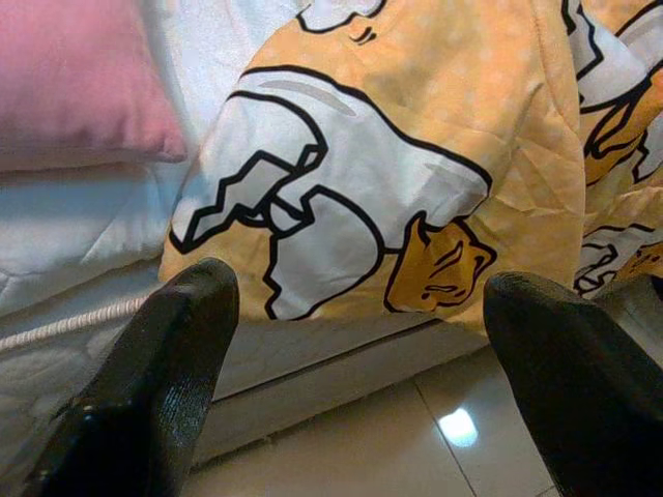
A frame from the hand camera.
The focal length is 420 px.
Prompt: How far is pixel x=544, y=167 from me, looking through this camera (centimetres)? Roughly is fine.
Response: I'd estimate 36 centimetres.

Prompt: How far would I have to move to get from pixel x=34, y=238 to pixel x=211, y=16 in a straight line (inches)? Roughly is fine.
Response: Looks like 10 inches.

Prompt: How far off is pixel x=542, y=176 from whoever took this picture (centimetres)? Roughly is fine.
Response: 37 centimetres from the camera.

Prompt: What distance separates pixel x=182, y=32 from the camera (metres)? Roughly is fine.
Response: Maybe 0.36 metres.

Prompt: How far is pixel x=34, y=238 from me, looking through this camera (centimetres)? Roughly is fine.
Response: The camera is 27 centimetres from pixel x=34, y=238.

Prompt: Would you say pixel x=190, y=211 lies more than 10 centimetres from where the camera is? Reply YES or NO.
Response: YES

